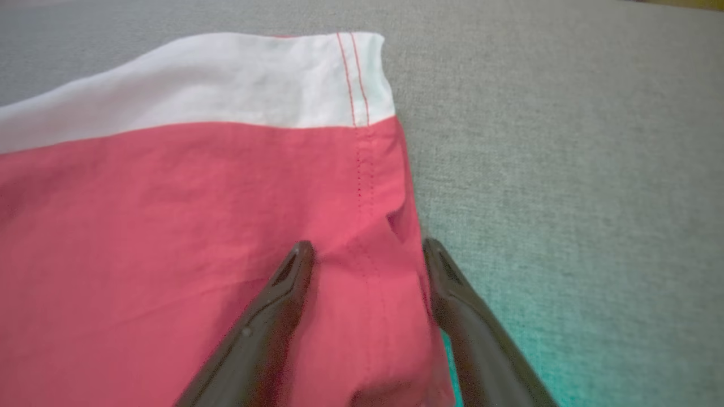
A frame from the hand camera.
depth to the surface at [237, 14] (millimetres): 177
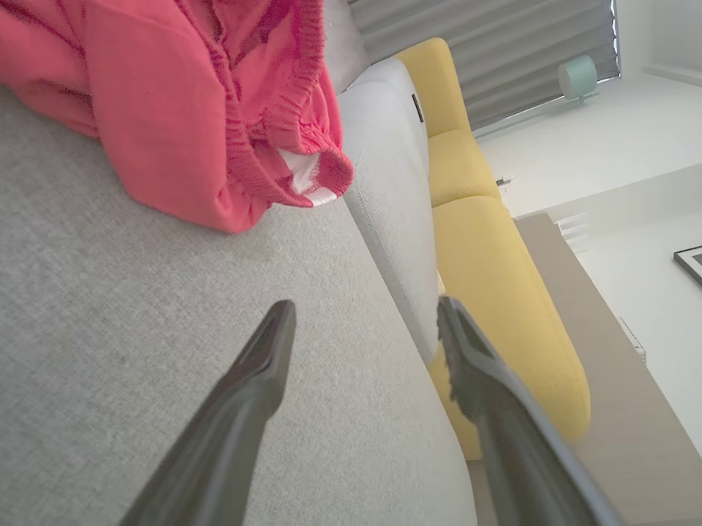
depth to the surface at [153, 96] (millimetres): 125
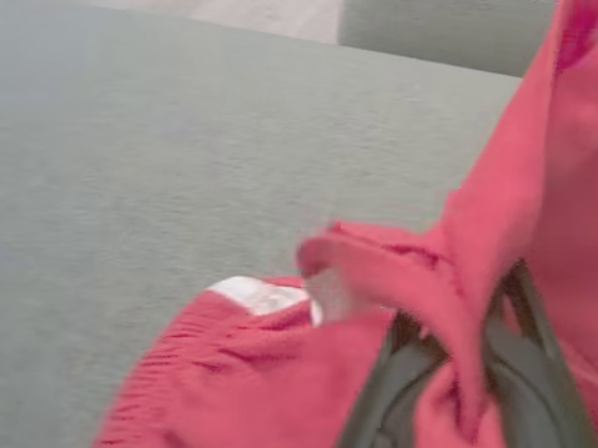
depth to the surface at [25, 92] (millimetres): 399
